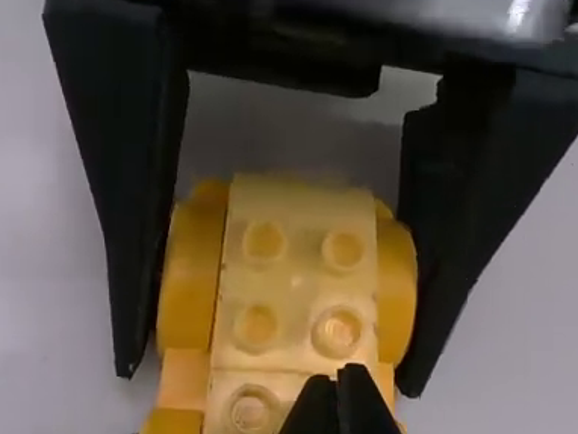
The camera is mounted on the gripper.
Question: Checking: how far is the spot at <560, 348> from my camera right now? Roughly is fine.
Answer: It's roughly 7 in from the lens.

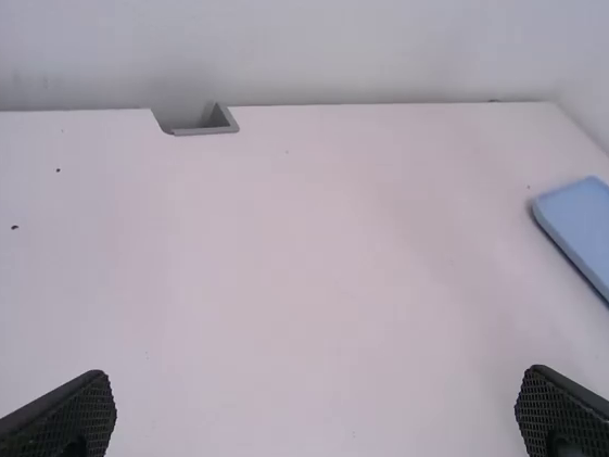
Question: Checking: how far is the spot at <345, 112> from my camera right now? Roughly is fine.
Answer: It's roughly 18 in from the lens.

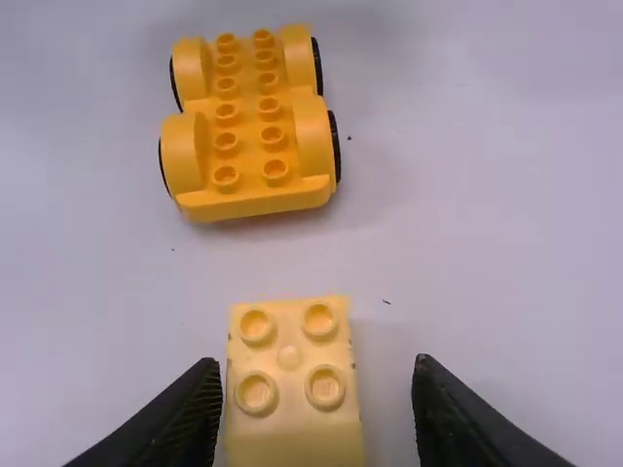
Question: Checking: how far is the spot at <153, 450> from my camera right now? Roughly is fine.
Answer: It's roughly 3 in from the lens.

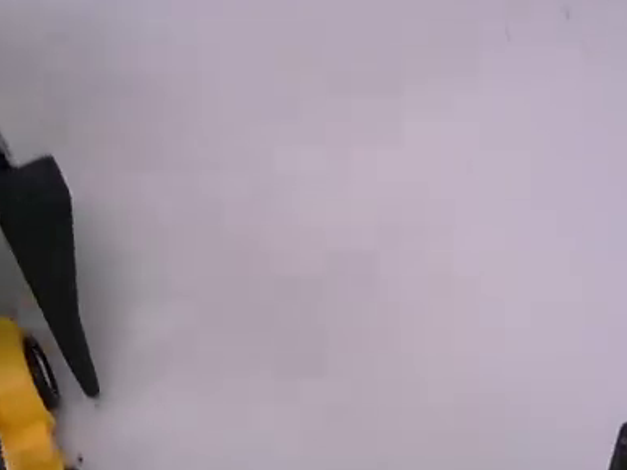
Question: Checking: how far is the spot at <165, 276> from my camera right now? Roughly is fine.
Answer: It's roughly 10 in from the lens.

